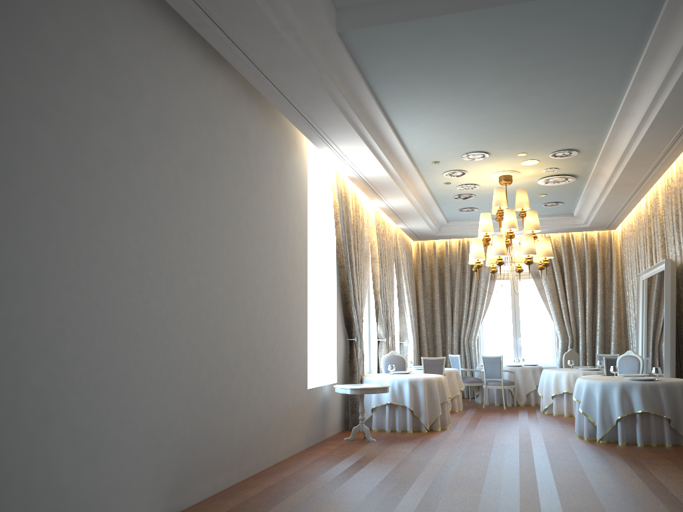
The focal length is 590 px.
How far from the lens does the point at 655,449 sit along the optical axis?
760 cm

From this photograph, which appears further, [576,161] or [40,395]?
[576,161]

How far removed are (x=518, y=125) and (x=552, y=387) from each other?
18.2ft

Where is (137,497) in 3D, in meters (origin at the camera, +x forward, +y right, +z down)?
(4.38, -1.51, 1.79)

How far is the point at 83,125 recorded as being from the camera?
158 inches

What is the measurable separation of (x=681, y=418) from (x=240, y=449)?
583cm

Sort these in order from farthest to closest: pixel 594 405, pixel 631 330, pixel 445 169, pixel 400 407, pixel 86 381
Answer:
1. pixel 631 330
2. pixel 445 169
3. pixel 400 407
4. pixel 594 405
5. pixel 86 381

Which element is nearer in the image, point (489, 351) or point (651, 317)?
point (651, 317)

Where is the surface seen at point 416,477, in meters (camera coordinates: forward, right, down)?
(6.08, 0.77, 2.28)

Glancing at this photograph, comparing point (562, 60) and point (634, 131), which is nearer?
point (562, 60)

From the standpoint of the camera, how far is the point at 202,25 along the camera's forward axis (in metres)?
5.03

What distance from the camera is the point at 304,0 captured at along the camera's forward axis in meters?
5.04

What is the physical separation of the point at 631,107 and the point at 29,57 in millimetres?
6727

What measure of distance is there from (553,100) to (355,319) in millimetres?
4519

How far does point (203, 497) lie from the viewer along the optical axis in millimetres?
5272

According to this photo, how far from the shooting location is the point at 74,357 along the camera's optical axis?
3820 mm

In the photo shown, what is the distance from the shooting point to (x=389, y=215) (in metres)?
12.6

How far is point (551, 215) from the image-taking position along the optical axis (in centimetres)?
1385

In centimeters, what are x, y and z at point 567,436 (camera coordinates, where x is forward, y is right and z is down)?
(868, 331, 265)

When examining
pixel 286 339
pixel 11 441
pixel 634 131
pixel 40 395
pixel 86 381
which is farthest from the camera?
pixel 634 131

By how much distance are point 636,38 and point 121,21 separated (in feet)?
15.7

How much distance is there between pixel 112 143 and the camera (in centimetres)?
429

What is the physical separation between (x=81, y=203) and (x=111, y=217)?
31 cm
